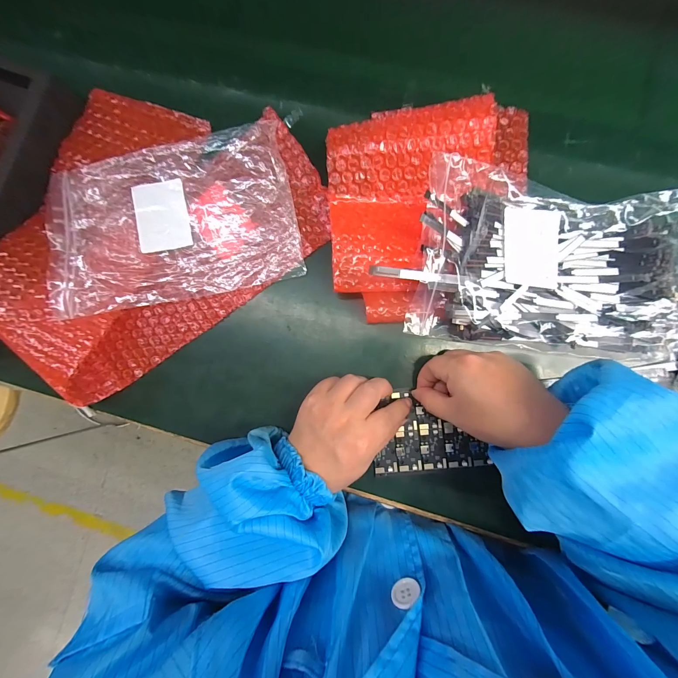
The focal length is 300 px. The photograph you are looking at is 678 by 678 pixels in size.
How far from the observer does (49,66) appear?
0.983 ft

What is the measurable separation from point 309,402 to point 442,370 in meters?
0.112

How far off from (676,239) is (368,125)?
28.6cm

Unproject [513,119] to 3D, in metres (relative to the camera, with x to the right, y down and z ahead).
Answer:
(0.162, -0.205, 0.275)

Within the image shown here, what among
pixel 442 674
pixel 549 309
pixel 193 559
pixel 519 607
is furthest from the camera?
pixel 549 309

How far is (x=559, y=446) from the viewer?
163 mm

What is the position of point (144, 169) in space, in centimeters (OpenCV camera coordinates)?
(-19.7, -17.1, 29.9)

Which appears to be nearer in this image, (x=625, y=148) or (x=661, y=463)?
(x=661, y=463)

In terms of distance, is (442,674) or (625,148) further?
(625,148)

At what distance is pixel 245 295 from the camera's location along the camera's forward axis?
0.965ft

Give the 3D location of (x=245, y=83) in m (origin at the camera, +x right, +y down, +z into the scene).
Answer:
(-0.098, -0.268, 0.309)

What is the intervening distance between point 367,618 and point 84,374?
0.319 meters

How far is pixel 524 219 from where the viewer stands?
26.5 cm

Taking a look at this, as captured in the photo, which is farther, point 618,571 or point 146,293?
point 146,293

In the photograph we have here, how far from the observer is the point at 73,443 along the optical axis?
1.002 metres

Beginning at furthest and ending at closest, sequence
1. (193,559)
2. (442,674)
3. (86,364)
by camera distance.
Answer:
(86,364)
(193,559)
(442,674)

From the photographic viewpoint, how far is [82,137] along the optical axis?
0.308 metres

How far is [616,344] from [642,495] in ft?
0.517

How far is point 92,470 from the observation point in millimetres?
1046

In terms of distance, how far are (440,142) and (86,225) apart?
13.75 inches

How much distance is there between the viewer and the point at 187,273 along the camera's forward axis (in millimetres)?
295

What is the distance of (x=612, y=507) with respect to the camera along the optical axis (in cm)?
15.4

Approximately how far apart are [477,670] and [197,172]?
0.410 metres
